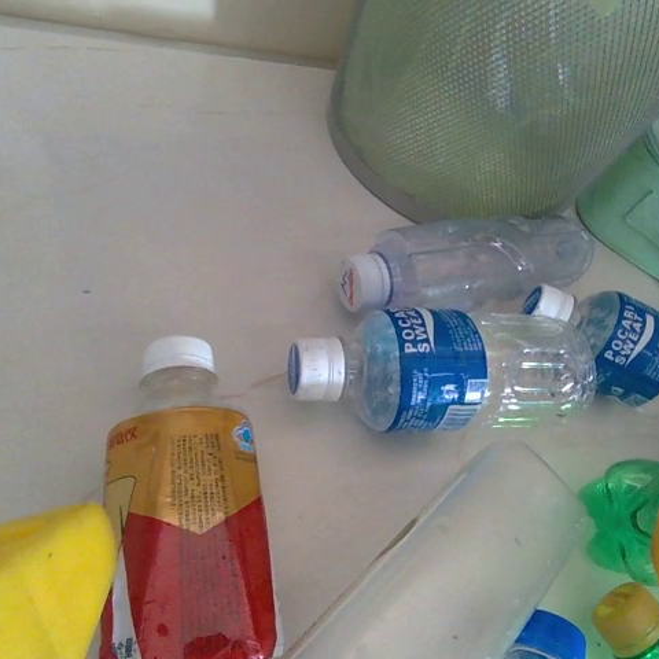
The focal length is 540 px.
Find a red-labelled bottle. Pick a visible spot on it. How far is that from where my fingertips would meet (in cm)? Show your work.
Where the fingertips would meet: pixel (381, 529), depth ≈ 9.4 cm
Red-labelled bottle: pixel (194, 549), depth ≈ 17.7 cm
Forward = object depth - fingertip depth = 17.7 - 9.4 = 8.3 cm
Right of the fingertips ≈ -6.0 cm
Down from the fingertips ≈ 3.8 cm
Total distance = sqrt(forward^2 + right^2 + down^2) = sqrt(8.3^2 + (-6.0)^2 + 3.8^2) = 10.9 cm
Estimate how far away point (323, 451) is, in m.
0.273
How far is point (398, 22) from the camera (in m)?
0.310
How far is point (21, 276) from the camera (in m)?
0.268
